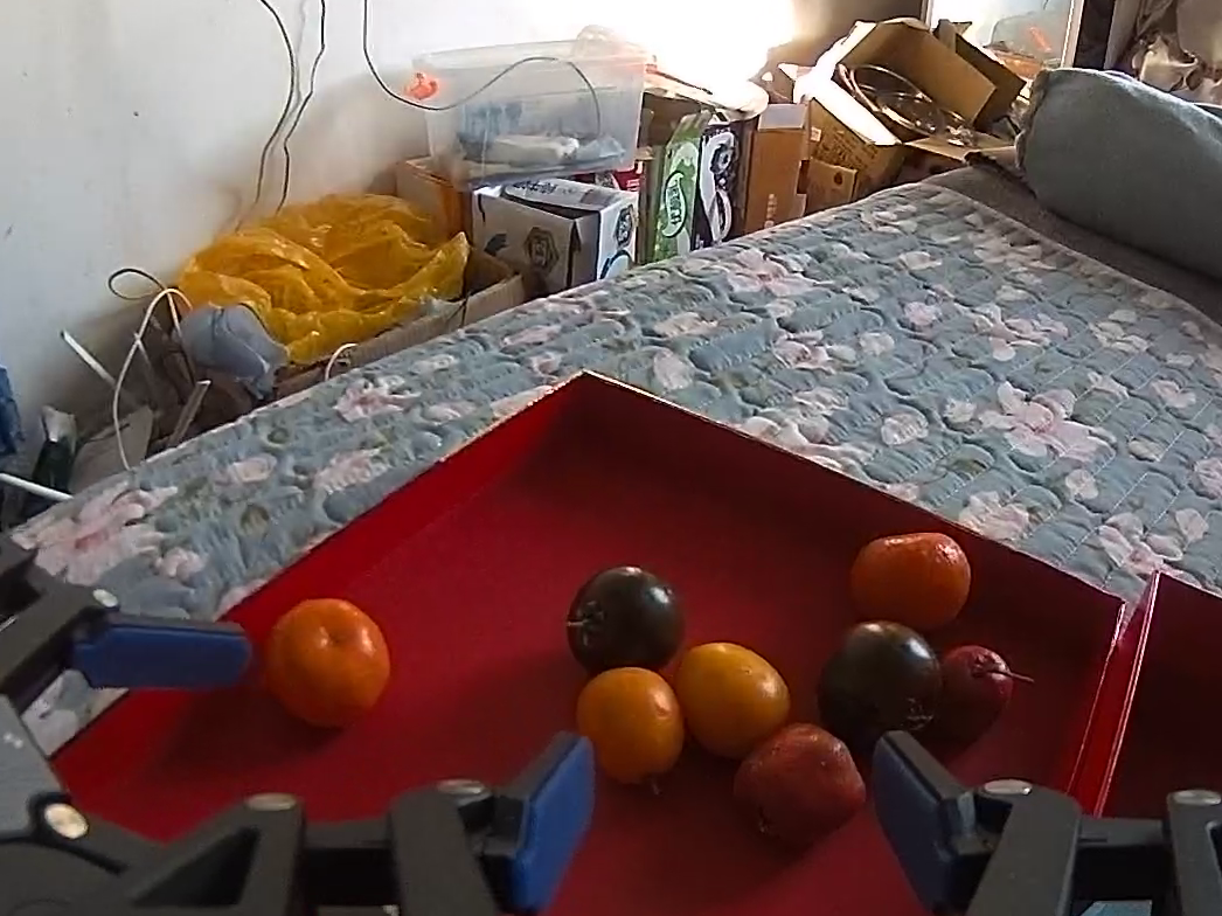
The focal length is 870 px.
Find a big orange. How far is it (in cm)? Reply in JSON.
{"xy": [326, 656], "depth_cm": 23.5}
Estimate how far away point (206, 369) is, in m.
0.86
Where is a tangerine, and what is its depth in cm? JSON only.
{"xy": [625, 714], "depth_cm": 23.9}
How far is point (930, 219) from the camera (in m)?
0.65
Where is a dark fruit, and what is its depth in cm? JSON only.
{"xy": [625, 618], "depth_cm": 25.7}
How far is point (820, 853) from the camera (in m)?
0.23
